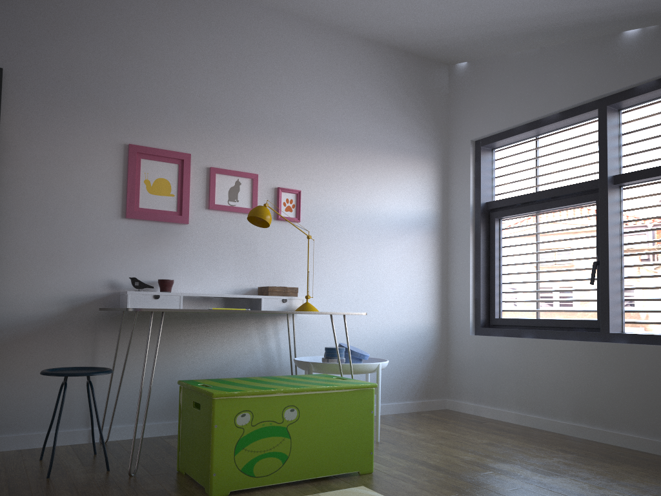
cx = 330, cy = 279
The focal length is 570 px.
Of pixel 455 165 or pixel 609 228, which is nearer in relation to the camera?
pixel 609 228

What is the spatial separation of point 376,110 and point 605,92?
158 cm

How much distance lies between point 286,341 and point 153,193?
1.28m

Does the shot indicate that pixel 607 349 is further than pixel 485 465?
Yes

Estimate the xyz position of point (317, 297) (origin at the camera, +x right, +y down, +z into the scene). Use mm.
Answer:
(-93, 126, 4009)

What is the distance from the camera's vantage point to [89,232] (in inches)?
128

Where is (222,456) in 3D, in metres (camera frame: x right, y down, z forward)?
(-0.43, 0.71, 2.29)

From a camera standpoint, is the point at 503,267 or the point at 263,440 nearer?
the point at 263,440

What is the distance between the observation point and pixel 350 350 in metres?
3.54

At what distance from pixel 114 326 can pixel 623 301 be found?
10.1ft

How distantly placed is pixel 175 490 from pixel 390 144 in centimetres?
301

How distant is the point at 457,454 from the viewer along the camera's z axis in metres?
3.08

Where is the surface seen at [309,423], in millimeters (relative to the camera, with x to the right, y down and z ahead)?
(-92, 632, 2510)

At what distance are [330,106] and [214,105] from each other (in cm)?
89

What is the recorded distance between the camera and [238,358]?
368 centimetres

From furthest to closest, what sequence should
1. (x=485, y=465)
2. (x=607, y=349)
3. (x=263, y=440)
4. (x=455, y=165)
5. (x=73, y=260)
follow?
1. (x=455, y=165)
2. (x=607, y=349)
3. (x=73, y=260)
4. (x=485, y=465)
5. (x=263, y=440)

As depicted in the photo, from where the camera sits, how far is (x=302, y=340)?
3932 millimetres

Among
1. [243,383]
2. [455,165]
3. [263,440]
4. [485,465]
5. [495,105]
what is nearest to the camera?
[263,440]

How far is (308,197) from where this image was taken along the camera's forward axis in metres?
4.01

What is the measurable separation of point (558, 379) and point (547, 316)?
1.63 ft

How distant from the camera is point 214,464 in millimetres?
2278

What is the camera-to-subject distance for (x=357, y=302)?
13.7ft

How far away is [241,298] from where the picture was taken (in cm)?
369
